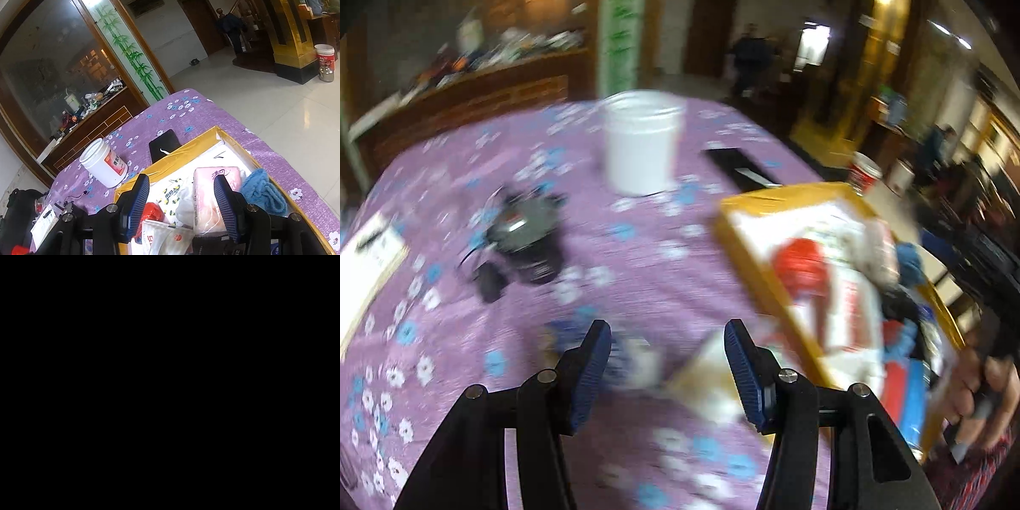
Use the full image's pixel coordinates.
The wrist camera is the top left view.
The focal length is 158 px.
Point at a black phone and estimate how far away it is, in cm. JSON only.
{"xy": [164, 144], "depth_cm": 38.9}
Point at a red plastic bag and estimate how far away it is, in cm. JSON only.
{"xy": [152, 213], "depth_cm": 20.5}
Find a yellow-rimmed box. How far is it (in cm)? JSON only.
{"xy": [188, 146], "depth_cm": 27.2}
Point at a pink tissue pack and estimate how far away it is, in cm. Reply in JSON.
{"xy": [207, 198], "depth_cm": 15.9}
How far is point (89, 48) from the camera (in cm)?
100.2
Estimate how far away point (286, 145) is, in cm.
101.7
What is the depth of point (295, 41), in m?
1.13
